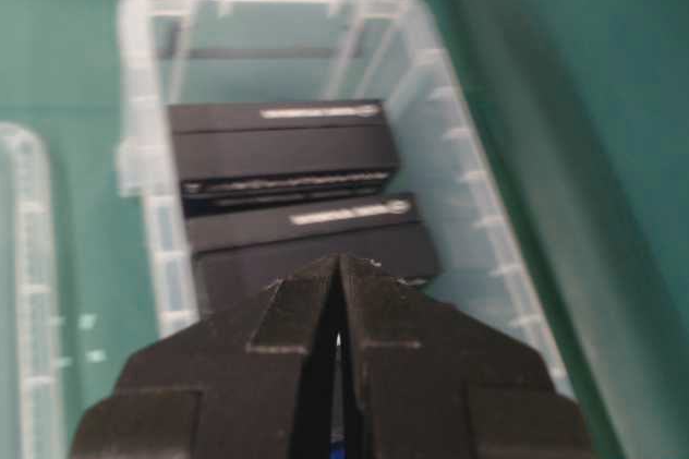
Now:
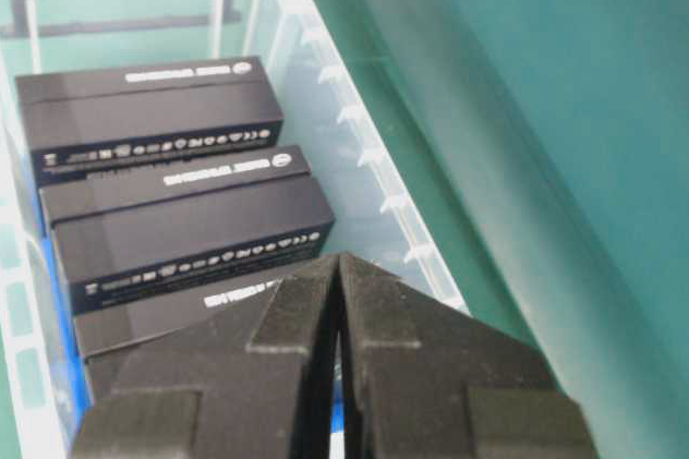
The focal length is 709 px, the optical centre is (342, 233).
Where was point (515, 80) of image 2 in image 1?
[610, 133]
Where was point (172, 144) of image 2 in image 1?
[300, 181]
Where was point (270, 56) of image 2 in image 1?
[392, 99]
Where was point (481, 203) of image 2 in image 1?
[560, 245]
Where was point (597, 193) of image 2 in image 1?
[677, 258]
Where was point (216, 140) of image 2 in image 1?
[338, 180]
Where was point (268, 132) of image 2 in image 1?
[384, 176]
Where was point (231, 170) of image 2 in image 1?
[353, 214]
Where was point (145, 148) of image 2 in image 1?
[276, 183]
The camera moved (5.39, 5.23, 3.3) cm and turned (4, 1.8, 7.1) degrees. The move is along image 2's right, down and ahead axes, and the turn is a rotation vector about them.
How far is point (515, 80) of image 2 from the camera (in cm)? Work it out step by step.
In image 1: (610, 133)
Lens distortion: small
With the camera's turn undone = (610, 133) rotated by (-4, -1.8, -7.1) degrees = (572, 154)
Shift in y = 154 - 80 = 74 px
Pixels from centre = 154 - 233 = -79 px
Depth = (focal length × move down - pixels from centre × move ahead) / shift = (709 × 5.23 - (-79) × 3.3) / 74 = (3708.07 - (-260.7)) / 74 = 3968.77 / 74 = 53.6 cm
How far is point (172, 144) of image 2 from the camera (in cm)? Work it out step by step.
In image 1: (300, 181)
Lens distortion: small
With the camera's turn undone = (300, 181) rotated by (-4, -1.8, -7.1) degrees = (275, 237)
Shift in x = 275 - 172 = 103 px
Pixels from centre = 275 - 342 = -67 px
Depth = (focal length × move right - pixels from centre × move ahead) / shift = (709 × 5.39 - (-67) × 3.3) / 103 = (3821.51 - (-221.1)) / 103 = 4042.61 / 103 = 39.2 cm
